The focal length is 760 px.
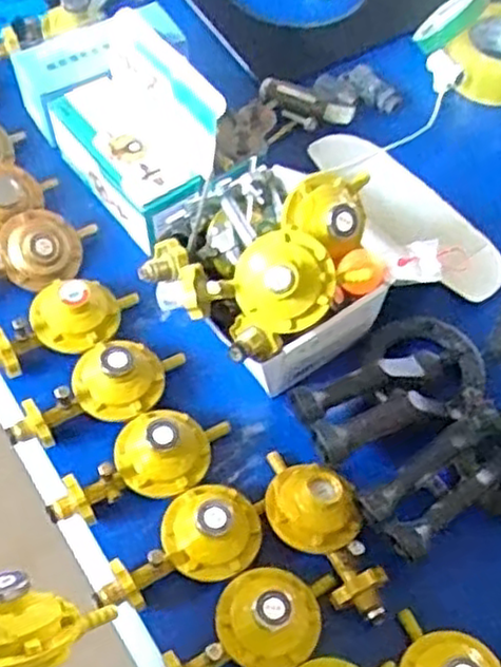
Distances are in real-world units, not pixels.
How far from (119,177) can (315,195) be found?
8.57 inches

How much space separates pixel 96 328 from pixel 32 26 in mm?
473

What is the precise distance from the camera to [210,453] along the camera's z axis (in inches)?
27.19

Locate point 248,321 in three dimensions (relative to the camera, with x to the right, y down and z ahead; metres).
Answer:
(-0.002, -0.010, 0.660)

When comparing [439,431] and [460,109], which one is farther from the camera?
[460,109]

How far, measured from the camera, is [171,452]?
65.0cm

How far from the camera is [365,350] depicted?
0.81 m

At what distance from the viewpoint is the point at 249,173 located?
772mm

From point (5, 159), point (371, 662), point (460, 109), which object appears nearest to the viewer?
point (371, 662)

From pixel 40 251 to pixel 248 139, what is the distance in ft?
0.83

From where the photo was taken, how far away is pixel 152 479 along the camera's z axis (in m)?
0.65

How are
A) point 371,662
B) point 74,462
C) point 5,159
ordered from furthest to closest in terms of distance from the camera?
point 5,159 → point 74,462 → point 371,662

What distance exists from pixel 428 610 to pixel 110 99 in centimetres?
62.3

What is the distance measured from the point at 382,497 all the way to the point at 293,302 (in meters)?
0.18

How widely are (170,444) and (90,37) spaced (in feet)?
1.68

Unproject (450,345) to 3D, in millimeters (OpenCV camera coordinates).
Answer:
(204, 13, 773)

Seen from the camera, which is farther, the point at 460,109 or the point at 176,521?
the point at 460,109

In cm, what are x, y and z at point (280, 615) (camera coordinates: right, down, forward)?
(2.3, 21.9, 57.0)

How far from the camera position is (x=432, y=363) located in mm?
751

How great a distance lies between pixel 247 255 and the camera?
2.155ft

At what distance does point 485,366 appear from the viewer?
2.417 ft

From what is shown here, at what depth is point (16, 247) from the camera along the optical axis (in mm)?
783

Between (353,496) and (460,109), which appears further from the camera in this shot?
(460,109)
